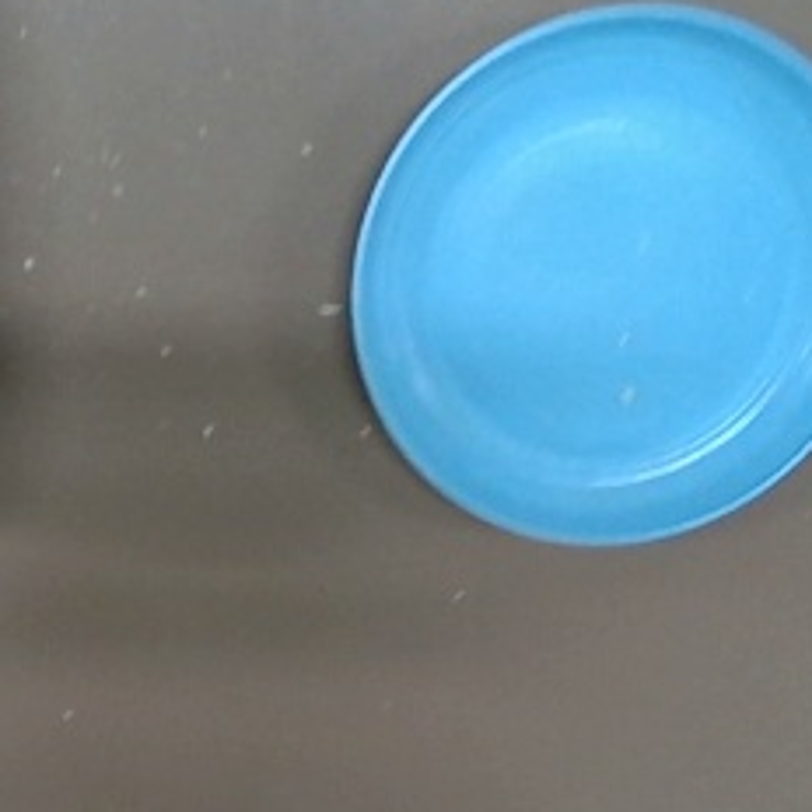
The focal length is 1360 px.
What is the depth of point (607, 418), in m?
0.53
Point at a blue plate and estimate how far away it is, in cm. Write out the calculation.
Position in the image: (617, 306)
Edge pixels: (623, 8), (623, 540)
Apparent size = 540 - 8 = 532 px
Real size: about 19.8 cm
Distance from the camera = focal length * real size / apparent size = 1360 * 19.8 / 532 = 50.6 cm
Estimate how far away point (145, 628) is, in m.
0.57
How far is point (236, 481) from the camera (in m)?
0.55
